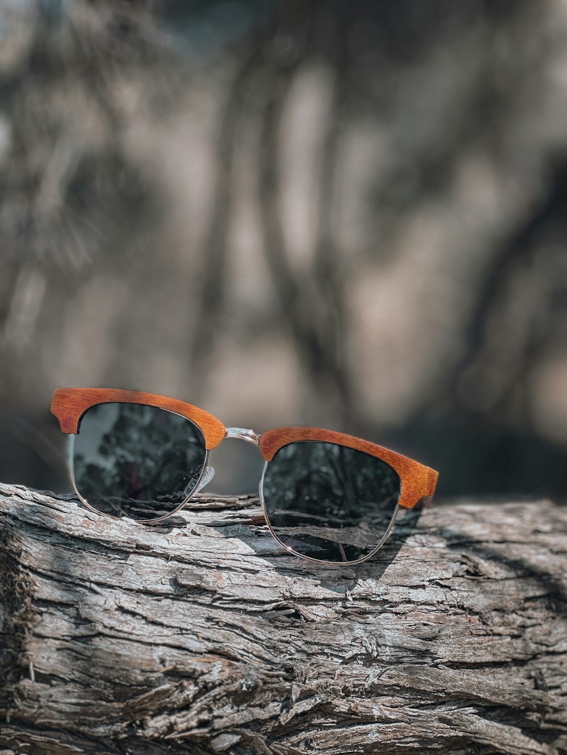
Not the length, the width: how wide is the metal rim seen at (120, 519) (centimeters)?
4.9 cm.

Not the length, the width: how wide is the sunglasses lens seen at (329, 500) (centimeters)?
4.7 cm.

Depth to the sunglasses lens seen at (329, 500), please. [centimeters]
23.4 cm.

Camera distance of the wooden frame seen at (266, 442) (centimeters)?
24.1 cm.

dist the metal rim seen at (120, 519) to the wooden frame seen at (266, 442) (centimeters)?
5.9 cm.

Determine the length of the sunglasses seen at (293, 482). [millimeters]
137 mm.

